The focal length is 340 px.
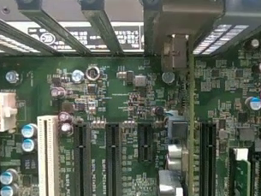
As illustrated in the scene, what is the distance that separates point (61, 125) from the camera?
0.721 feet

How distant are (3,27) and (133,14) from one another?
5.5 centimetres

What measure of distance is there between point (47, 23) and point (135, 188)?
127 millimetres

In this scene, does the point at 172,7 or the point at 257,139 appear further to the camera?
the point at 257,139

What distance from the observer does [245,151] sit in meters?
0.198

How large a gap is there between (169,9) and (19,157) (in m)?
0.156

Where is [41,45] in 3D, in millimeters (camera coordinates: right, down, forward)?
(-48, -28, 191)

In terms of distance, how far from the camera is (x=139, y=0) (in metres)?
0.112

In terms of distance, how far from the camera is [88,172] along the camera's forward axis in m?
0.220

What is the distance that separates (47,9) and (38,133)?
107 mm

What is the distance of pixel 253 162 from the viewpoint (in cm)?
21.2

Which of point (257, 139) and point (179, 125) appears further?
point (257, 139)

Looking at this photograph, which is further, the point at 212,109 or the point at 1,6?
the point at 212,109

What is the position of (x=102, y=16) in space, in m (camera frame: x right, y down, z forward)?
(-0.010, -0.029, 0.124)

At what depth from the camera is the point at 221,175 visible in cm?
21.6

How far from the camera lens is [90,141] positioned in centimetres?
22.0

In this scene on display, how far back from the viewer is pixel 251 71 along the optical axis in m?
0.217
